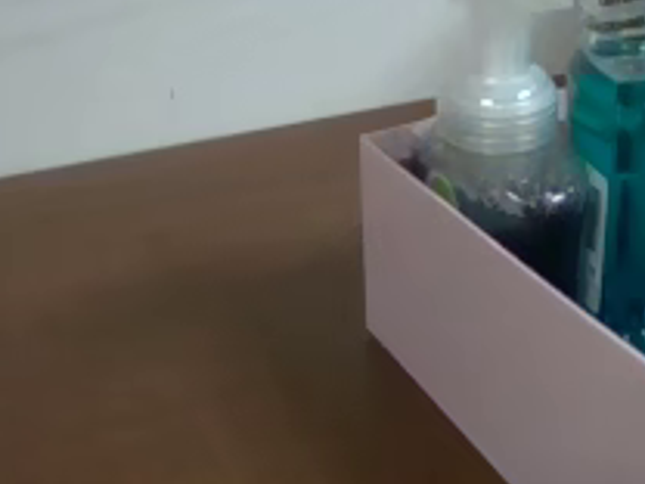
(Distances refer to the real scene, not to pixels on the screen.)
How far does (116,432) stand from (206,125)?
0.292 meters

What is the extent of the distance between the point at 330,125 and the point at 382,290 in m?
0.256

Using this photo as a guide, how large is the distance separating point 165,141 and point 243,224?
130mm

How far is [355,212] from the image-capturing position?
54.7 centimetres

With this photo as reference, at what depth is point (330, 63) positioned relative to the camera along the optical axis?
2.154ft

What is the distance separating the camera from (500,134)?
1.118 feet

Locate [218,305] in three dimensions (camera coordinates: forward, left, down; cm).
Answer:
(47.3, 4.7, 3.0)

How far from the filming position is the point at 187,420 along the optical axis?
15.73 inches

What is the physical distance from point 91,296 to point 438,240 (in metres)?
0.203

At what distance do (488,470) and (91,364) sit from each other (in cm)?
17.9

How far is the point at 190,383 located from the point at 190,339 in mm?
32

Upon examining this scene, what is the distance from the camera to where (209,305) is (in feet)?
1.553

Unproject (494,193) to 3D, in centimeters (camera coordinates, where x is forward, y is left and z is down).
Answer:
(34.2, -5.9, -1.6)

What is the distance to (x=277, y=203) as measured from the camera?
22.07 inches

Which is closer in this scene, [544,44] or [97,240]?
[97,240]

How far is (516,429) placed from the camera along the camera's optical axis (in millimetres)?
338

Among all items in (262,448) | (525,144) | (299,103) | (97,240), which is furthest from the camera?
(299,103)

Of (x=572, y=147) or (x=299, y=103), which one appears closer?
(x=572, y=147)

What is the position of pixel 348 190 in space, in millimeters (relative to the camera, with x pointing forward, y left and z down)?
(570, -16, -29)

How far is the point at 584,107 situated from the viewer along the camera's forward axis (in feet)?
1.121

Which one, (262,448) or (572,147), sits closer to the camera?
(572,147)

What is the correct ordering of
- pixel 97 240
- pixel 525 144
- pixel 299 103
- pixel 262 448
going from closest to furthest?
pixel 525 144 < pixel 262 448 < pixel 97 240 < pixel 299 103

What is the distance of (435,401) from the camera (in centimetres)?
39.7
